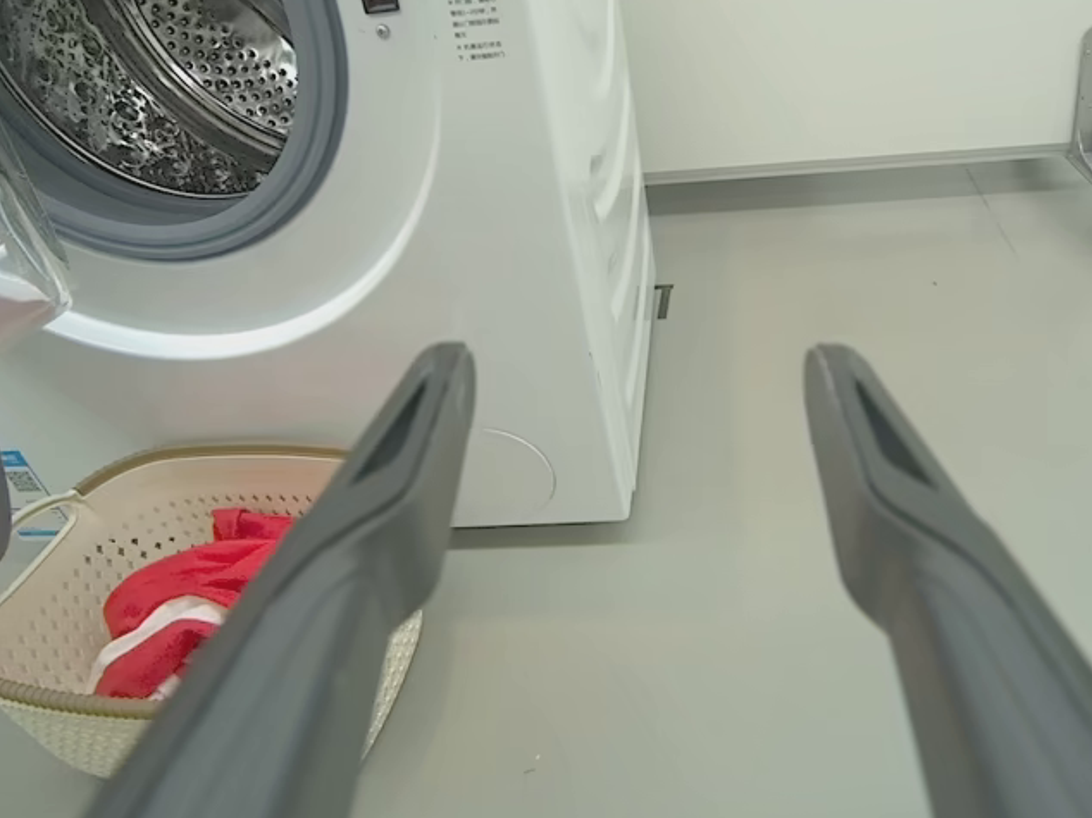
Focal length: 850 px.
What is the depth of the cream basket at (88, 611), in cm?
53.1
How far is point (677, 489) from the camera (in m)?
0.706
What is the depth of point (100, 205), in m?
0.560
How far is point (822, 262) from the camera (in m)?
0.995
